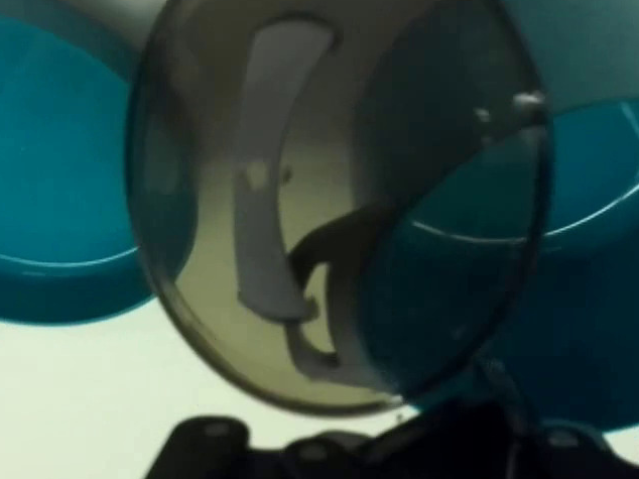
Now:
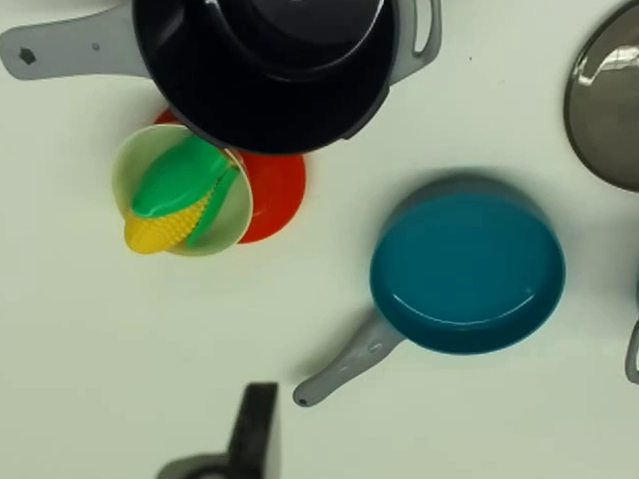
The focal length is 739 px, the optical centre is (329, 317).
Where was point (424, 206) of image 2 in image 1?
out of view
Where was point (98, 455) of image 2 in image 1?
out of view
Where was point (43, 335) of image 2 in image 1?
out of view
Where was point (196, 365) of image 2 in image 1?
out of view
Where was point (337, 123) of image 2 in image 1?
out of view
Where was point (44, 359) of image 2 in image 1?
out of view
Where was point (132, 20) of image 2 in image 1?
out of view
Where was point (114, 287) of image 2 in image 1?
out of view
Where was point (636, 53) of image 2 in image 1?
out of view
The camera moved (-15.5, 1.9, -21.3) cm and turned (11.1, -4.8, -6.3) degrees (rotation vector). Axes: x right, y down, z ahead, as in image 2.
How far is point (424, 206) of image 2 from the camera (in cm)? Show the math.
Same point in image 1: out of view, so can't triangulate
Depth: about 41.9 cm
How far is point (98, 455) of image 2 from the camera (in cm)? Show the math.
Same point in image 1: out of view, so can't triangulate
Depth: about 60.7 cm
